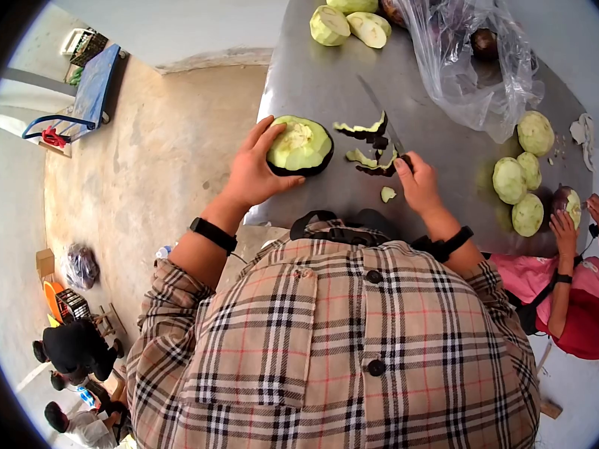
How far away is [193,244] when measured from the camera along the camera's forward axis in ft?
0.94

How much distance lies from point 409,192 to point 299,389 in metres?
0.32

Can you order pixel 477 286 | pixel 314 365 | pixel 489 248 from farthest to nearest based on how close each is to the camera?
pixel 489 248 → pixel 477 286 → pixel 314 365

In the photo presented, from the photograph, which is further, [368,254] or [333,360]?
[368,254]

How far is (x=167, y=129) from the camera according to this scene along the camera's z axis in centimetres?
123.5

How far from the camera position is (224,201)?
1.025ft

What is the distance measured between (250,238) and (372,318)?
1.20 m

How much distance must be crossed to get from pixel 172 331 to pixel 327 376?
7.33 inches

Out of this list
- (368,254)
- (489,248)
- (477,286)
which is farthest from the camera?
(489,248)

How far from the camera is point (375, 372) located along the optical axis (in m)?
0.13

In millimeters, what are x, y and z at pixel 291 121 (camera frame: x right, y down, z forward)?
(-15, -166, 346)

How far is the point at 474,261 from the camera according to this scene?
0.27 meters

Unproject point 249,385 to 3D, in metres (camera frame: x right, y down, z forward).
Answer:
(-0.036, 0.109, 0.125)

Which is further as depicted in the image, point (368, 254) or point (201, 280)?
point (201, 280)

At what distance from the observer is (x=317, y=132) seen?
1.099 ft

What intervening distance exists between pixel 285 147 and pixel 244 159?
0.211ft

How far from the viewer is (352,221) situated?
43.1 cm

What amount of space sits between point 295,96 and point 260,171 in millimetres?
203

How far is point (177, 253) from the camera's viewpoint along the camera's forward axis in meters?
0.29

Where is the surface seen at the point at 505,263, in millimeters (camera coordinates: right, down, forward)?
(882, 172, 680)

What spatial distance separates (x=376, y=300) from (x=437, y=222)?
23.0 cm

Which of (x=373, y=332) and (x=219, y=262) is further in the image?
(x=219, y=262)

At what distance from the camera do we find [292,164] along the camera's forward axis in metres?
0.33
